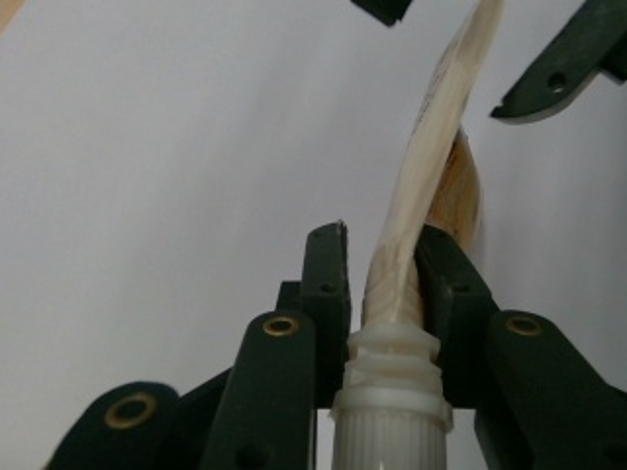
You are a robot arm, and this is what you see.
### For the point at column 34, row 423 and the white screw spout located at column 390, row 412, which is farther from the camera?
point at column 34, row 423

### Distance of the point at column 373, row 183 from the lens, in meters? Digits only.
0.233

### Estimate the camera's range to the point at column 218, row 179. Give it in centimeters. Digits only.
25.5

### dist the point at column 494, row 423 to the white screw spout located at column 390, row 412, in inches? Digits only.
0.6

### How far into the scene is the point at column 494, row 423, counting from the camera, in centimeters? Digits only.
6.4

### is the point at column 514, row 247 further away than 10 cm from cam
yes

